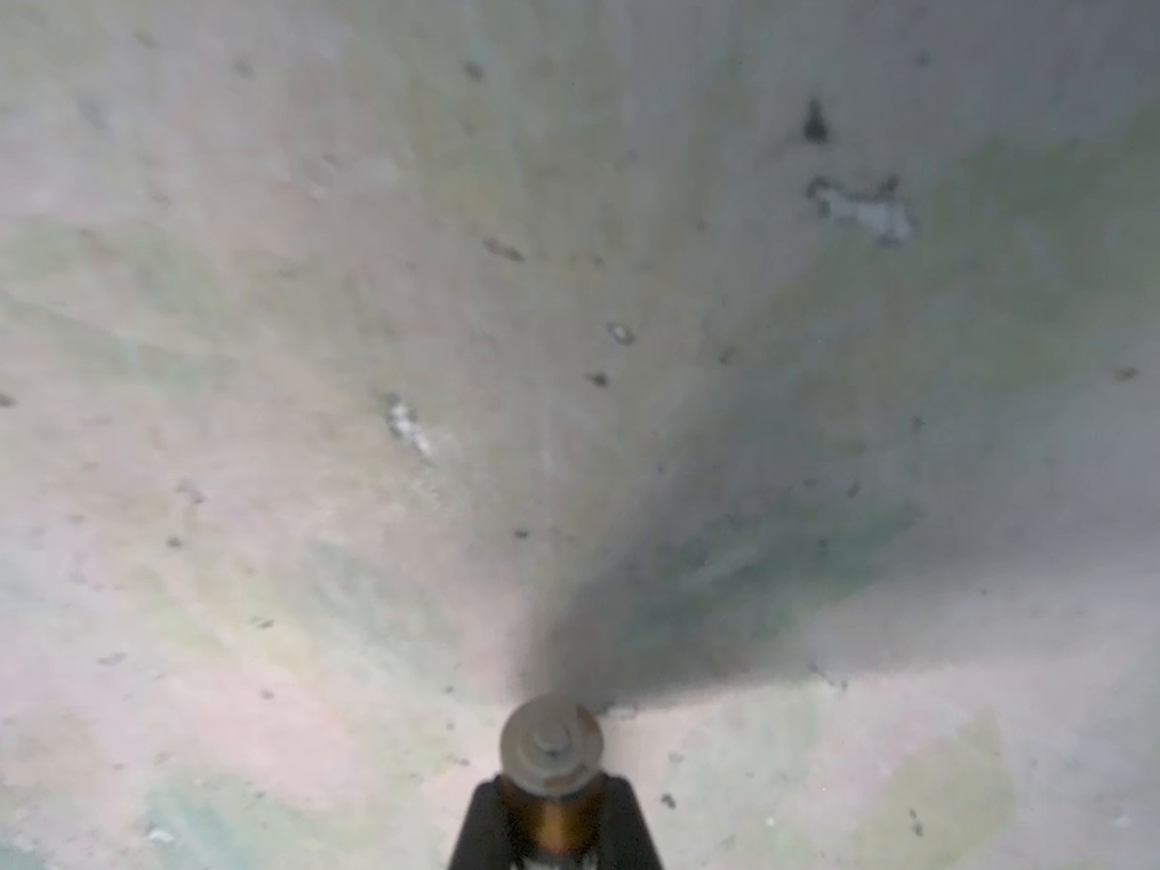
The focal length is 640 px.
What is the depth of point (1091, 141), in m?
0.062
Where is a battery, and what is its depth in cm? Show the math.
Position in the image: (551, 746)
Opposite edges: (511, 832), (597, 832)
Size in pixels = 597 - 511 = 86 px
Real size ≈ 1.1 cm
Depth = focal length * real size / size in pixels = 640 * 1.1 / 86 = 8.2 cm
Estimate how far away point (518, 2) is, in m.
0.062
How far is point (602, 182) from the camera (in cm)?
6.9
